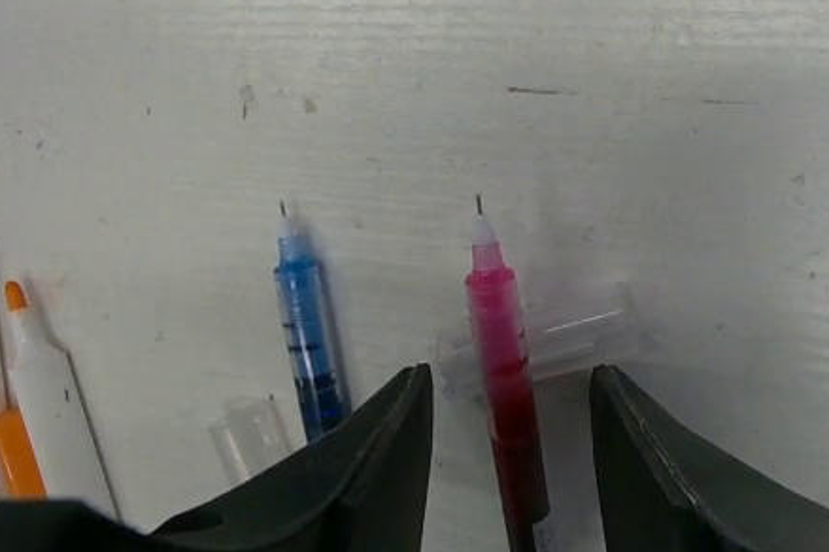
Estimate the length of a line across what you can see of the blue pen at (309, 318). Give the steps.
Physical size ≈ 1.1 cm
Edge pixels: (283, 324), (335, 314)
Size in pixels = √((335 − 283)² + (324 − 314)²) = 53 px
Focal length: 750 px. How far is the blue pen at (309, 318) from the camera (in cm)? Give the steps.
Depth = focal length × physical size ÷ size in pixels = 750 × 1.1 ÷ 53 = 15.6 cm
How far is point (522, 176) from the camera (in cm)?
14.7
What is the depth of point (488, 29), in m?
0.142
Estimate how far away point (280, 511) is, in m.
0.075
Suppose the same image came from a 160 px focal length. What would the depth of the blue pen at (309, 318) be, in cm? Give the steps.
Depth = focal length × physical size ÷ size in pixels = 160 × 1.1 ÷ 53 = 3.3 cm
